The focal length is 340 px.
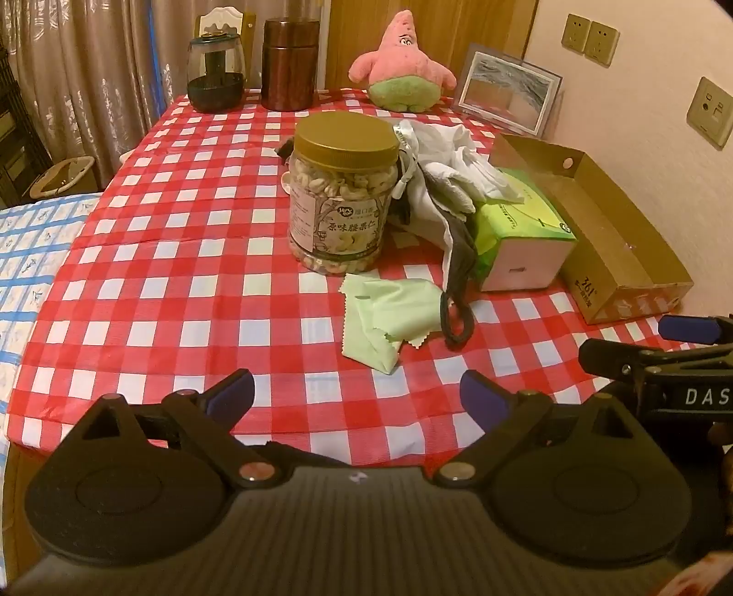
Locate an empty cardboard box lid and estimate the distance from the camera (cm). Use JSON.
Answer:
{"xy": [614, 238], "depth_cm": 43.7}

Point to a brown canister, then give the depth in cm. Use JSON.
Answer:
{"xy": [290, 64], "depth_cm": 53.4}

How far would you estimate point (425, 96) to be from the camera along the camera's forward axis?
60.9 centimetres

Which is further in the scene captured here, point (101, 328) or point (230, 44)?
point (230, 44)

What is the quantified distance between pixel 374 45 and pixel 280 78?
25.8 centimetres

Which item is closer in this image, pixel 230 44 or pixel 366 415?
pixel 366 415

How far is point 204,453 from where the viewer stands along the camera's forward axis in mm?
64

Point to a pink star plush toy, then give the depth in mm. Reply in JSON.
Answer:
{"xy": [402, 69], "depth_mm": 562}

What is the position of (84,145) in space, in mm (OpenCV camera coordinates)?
(-1541, -817, 1335)

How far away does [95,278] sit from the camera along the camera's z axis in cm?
29.4

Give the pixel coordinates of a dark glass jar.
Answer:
(216,75)

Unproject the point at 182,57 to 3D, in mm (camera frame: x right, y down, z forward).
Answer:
(-817, -1085, 1167)

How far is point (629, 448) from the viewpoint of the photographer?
0.174ft

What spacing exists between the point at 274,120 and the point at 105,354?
499 millimetres

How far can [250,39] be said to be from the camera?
0.879 m

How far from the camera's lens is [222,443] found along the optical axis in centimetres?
6.8

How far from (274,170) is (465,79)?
1.622ft

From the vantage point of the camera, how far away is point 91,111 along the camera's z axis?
4.000 ft

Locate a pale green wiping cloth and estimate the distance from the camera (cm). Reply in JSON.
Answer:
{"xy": [380, 317], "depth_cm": 28.8}

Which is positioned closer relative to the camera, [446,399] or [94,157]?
[446,399]

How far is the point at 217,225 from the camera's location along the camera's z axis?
36.7 cm

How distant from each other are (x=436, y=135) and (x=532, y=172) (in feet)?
0.653
